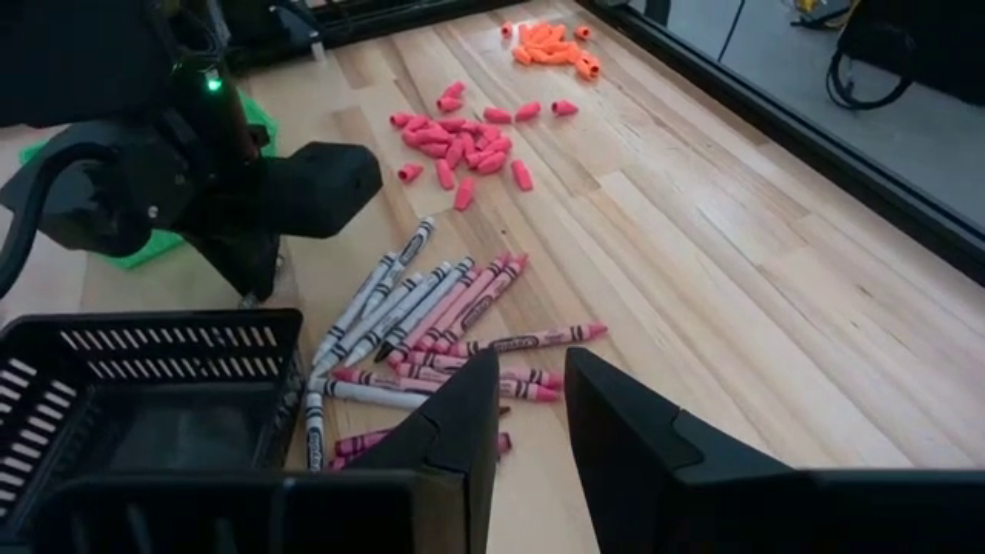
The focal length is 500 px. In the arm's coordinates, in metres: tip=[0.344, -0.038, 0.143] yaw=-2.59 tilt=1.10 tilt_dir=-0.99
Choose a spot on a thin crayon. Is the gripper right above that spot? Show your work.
Thin crayon: pixel (504, 279)
Going straight down, the gripper lands at: (535, 552)
Gap right in the image: about -0.012 m
Gap up in the image: about 0.158 m
Image right, in the arm's axes = (cos(yaw), sin(yaw)) = (cos(-2.59), sin(-2.59)) = (-0.852, -0.524)
Image up, in the arm's axes = (-sin(yaw), cos(yaw)) = (0.524, -0.852)
Move = gap right * image right + gap up * image up = -0.012 * (-0.852, -0.524) + 0.158 * (0.524, -0.852) = (0.093, -0.128) m
Target = tip + move = (0.344, -0.038) + (0.093, -0.128) = (0.437, -0.166) m
Length of the move = sqrt(0.093^2 + (-0.128)^2) = 0.158 m
Lined up (within 0.02 m)? 0.158 >= 0.02, so no
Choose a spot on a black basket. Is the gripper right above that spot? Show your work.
Black basket: pixel (142, 391)
Going straight down, the gripper lands at: (535, 552)
Gap right in the image: about -0.221 m
Gap up in the image: about 0.084 m
Image right, in the arm's axes = (cos(yaw), sin(yaw)) = (cos(-2.59), sin(-2.59)) = (-0.852, -0.524)
Image up, in the arm's axes = (-sin(yaw), cos(yaw)) = (0.524, -0.852)
Move = gap right * image right + gap up * image up = -0.221 * (-0.852, -0.524) + 0.084 * (0.524, -0.852) = (0.232, 0.044) m
Target = tip + move = (0.344, -0.038) + (0.232, 0.044) = (0.576, 0.006) m
Length of the move = sqrt(0.232^2 + 0.044^2) = 0.236 m
Lined up (within 0.02 m)? 0.236 >= 0.02, so no
